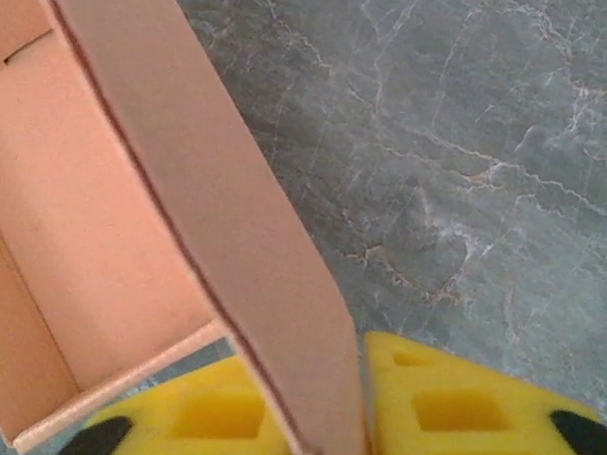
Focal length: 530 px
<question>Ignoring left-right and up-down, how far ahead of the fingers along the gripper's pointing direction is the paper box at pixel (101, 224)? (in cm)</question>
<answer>11</answer>
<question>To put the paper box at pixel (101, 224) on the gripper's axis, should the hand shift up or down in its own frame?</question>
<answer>down</answer>
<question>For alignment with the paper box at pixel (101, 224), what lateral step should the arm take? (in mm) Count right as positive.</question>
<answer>-95</answer>
